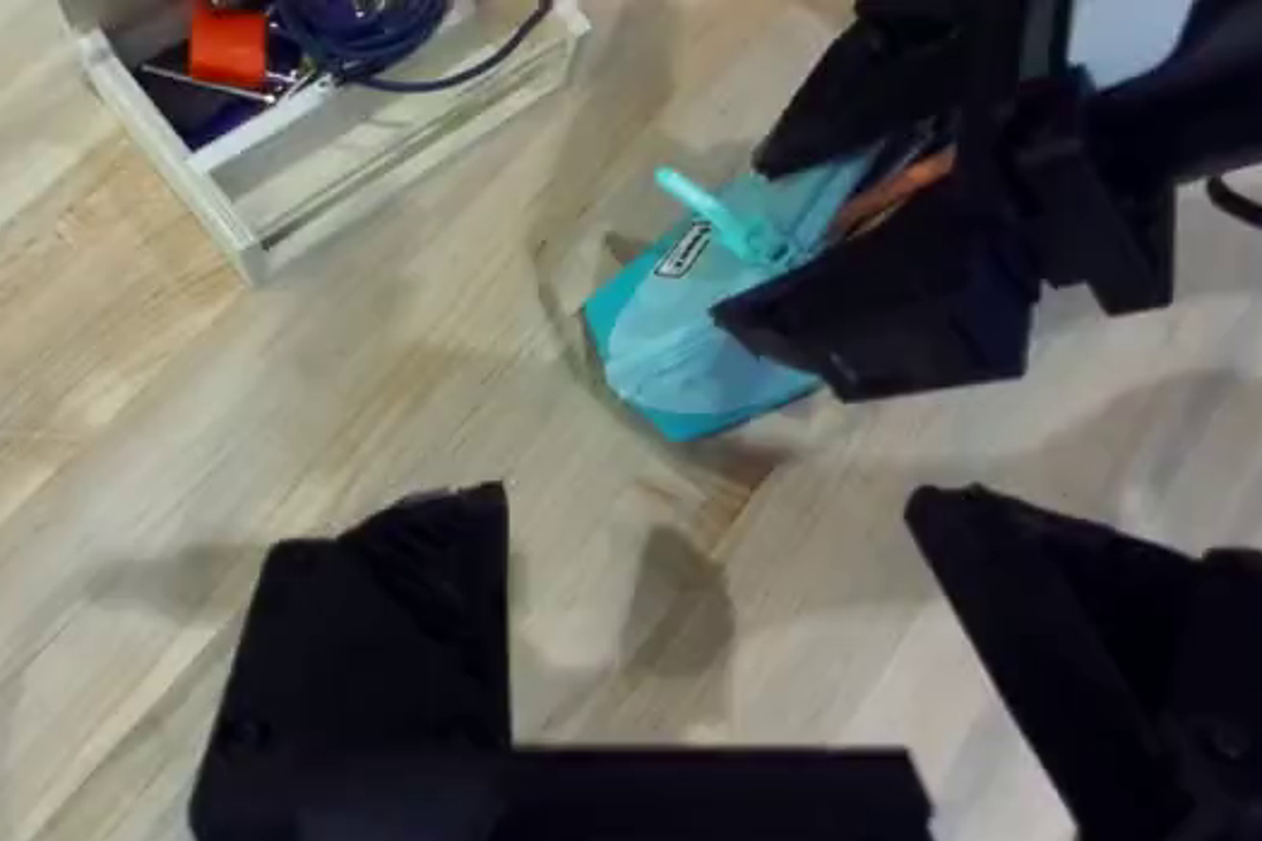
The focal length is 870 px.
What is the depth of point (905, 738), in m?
0.38
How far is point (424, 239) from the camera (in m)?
0.39
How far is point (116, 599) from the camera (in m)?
0.34
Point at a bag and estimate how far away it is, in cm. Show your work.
Pixel: (693, 361)
Endpoints: (675, 441), (748, 172)
Size in pixels = √((748 - 675)² + (441 - 172)²) = 279 px
True size ≈ 11.6 cm
Distance = focal length × true size / size in pixels = 870 × 11.6 / 279 = 36.2 cm
